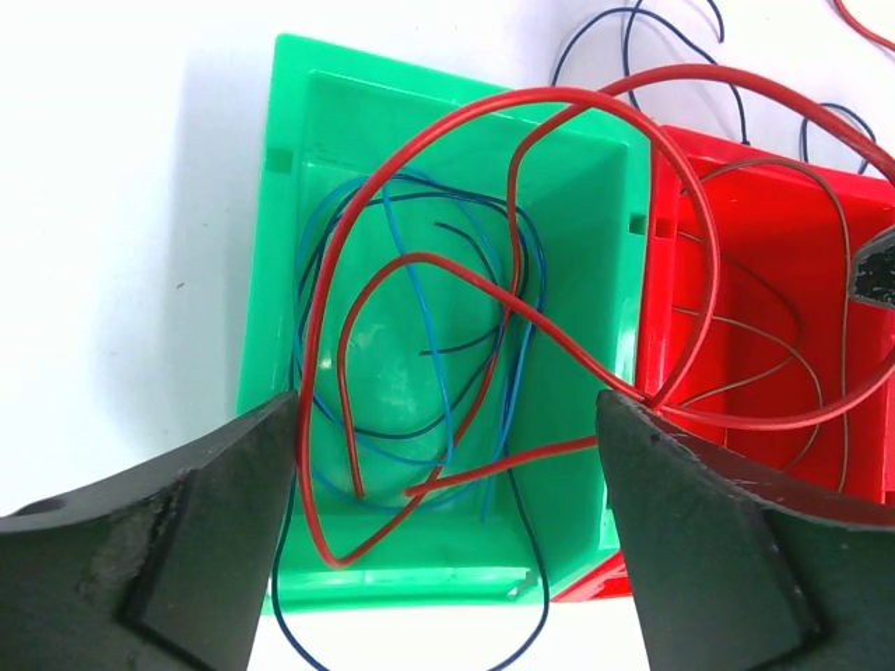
Taken left-right from the claw, the green bin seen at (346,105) is located 2.8 centimetres to the left.
The picture puts the green bin at a depth of 16.5 centimetres.
